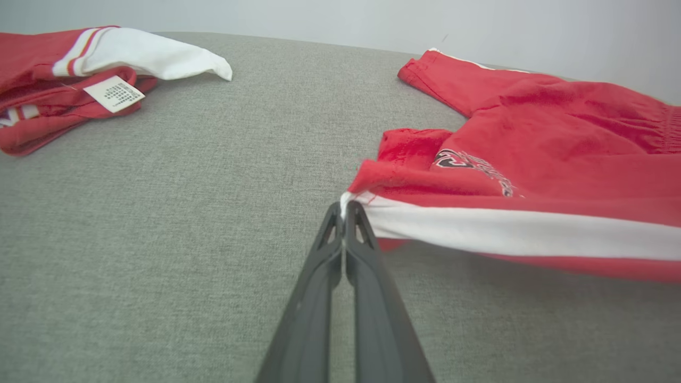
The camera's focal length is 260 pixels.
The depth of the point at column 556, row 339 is 5 in.
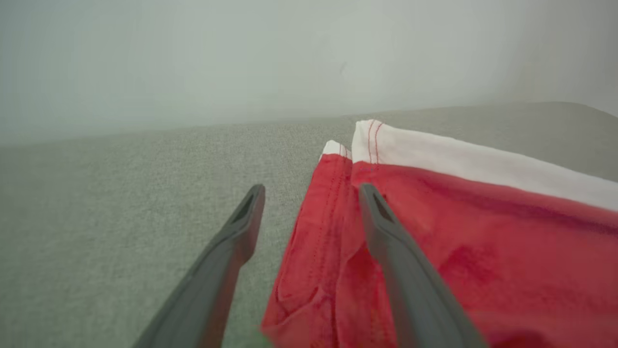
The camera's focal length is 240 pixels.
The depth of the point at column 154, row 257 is 5 in.
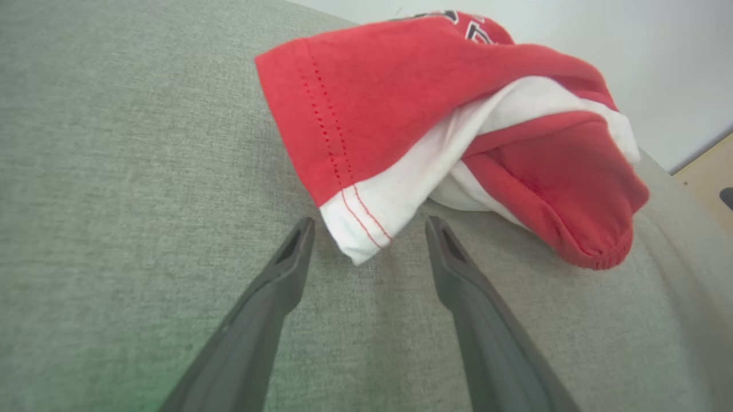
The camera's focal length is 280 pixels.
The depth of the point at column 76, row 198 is 4 in.
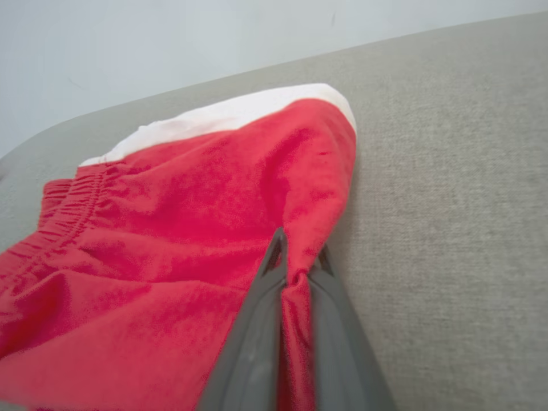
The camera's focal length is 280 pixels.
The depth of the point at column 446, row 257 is 4 in.
